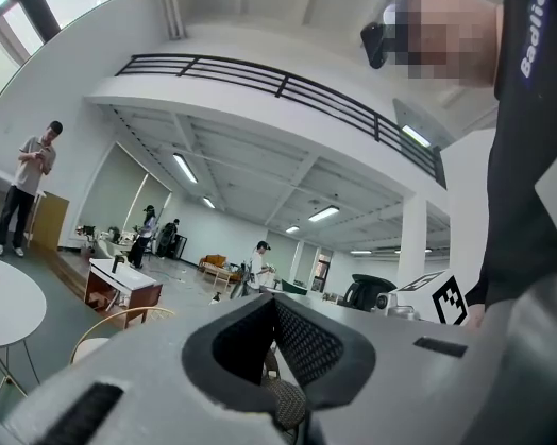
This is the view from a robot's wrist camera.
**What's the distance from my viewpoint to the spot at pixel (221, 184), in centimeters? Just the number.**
426.2

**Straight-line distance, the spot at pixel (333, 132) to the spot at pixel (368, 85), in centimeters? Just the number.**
224.2

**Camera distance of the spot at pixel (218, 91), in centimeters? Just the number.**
145.5

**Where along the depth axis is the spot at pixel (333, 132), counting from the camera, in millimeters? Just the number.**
1607

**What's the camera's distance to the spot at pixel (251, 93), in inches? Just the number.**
59.8

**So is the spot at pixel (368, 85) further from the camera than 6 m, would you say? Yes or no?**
no

